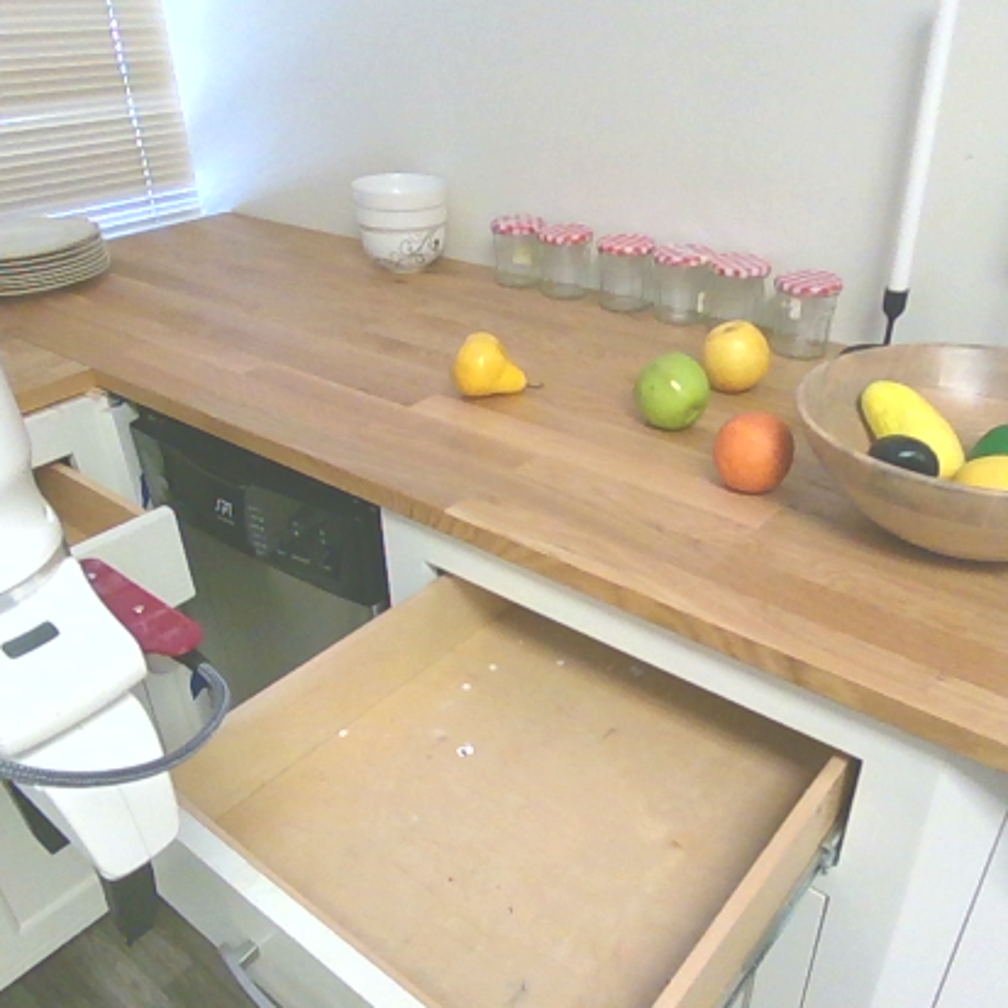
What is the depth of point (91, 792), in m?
0.386
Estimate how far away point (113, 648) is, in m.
0.394
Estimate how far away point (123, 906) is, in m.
0.475
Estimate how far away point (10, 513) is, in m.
0.382
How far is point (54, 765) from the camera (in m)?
0.378
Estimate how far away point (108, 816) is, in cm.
39.4
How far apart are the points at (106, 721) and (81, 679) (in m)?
0.024
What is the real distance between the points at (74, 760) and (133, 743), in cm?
2.3
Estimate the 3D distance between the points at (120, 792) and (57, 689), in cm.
5.3
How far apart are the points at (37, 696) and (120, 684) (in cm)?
3.1
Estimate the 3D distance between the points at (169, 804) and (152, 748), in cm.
3.0
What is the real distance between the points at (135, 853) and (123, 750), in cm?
5.0
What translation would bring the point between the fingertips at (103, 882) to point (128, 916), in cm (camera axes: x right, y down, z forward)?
3.3, 0.2, -4.5
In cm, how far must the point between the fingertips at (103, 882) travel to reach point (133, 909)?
5.7
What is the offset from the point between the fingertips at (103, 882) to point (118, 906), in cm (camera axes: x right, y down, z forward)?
3.2, -0.7, -5.6
